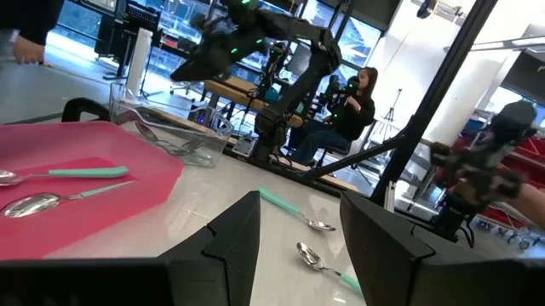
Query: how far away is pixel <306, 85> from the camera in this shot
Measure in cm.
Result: Approximately 76.2 centimetres
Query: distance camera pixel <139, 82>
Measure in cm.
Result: Approximately 336.0 centimetres
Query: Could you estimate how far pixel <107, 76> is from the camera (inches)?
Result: Approximately 150.7 inches
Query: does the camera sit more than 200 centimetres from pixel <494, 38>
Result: Yes
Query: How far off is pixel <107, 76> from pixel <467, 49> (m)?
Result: Approximately 4.316 metres
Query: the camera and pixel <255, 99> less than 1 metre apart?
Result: No
